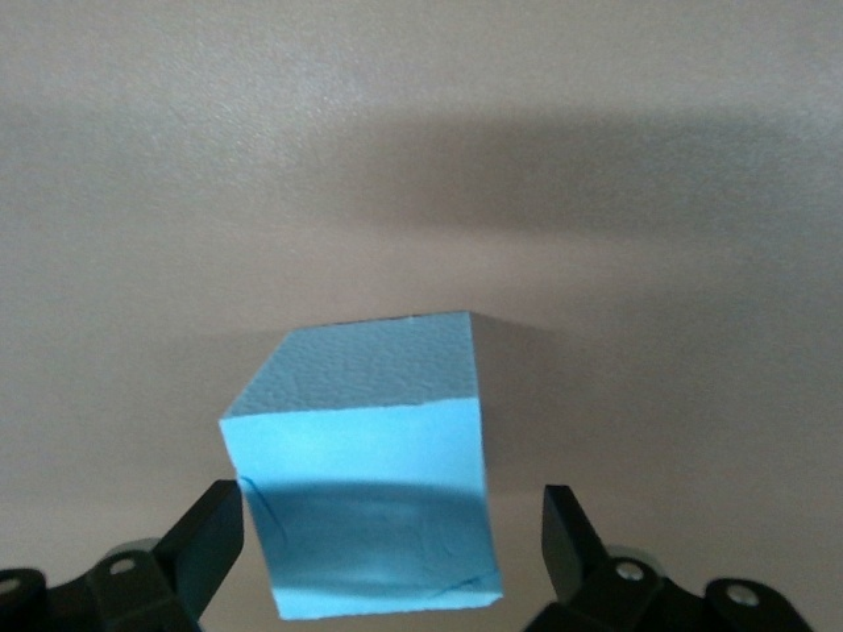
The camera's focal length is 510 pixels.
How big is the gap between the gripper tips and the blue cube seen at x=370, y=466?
About 6.2 cm.
